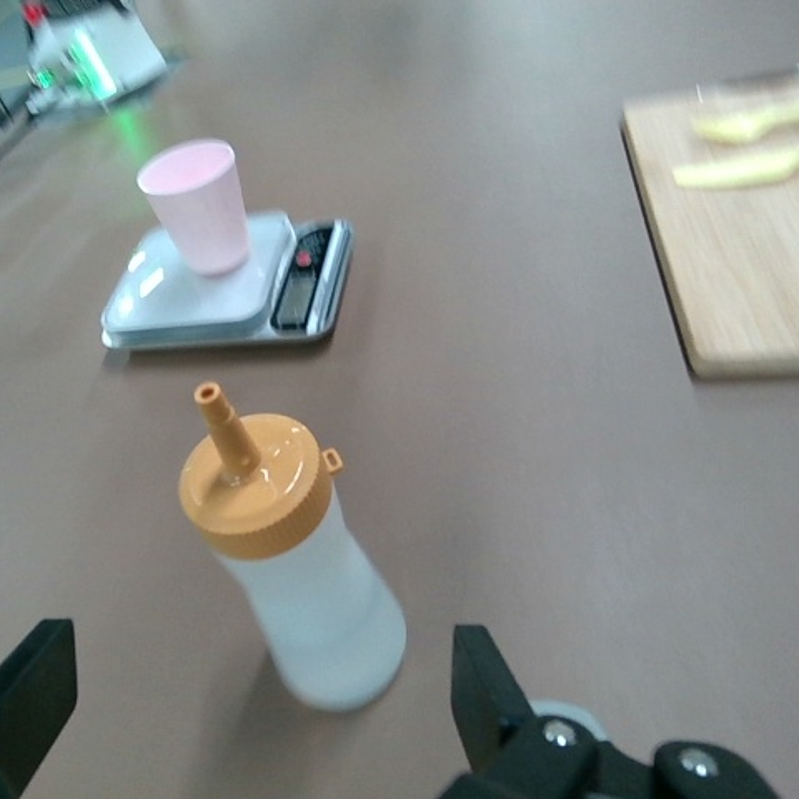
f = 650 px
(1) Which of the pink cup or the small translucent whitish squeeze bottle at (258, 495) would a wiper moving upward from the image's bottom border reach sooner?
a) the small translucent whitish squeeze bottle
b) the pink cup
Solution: a)
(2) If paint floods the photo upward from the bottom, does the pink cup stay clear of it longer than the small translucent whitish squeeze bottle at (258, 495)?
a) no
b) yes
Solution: b)
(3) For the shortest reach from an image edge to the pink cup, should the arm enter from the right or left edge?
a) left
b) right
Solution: a)
